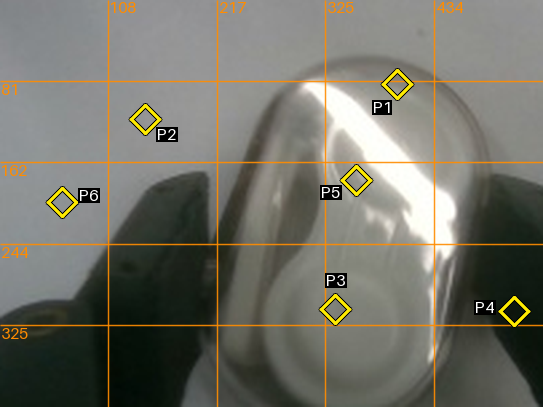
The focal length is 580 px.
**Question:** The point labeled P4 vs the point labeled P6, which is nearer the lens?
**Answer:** the point labeled P4

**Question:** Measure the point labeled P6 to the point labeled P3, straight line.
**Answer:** 2.6 in

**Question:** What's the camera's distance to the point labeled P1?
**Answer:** 3.6 in

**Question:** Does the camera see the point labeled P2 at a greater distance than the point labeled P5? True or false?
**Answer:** true

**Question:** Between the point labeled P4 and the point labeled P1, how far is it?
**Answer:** 1.5 in

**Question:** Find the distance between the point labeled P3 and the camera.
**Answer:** 3.0 in

